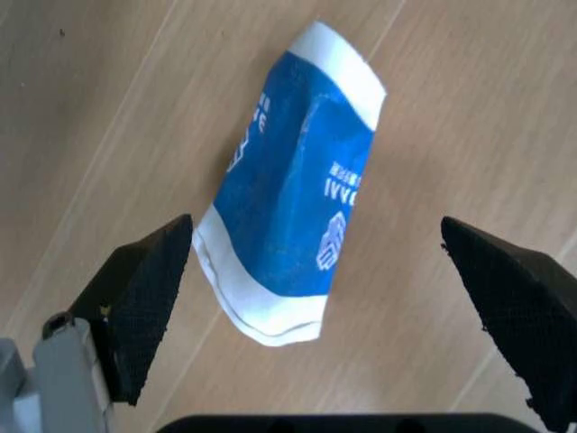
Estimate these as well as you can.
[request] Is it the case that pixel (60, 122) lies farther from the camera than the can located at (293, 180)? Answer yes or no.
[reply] Yes
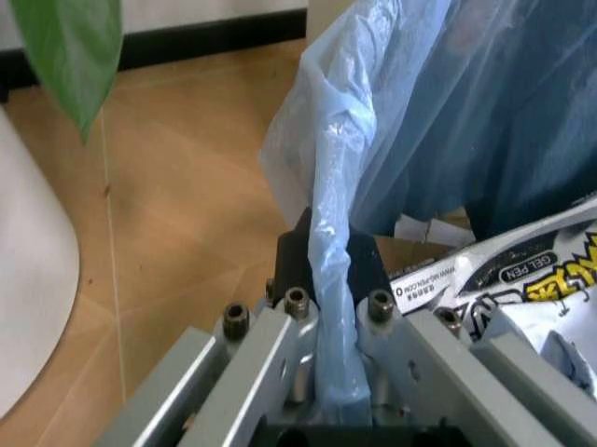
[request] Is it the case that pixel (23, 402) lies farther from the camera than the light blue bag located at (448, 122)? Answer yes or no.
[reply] Yes
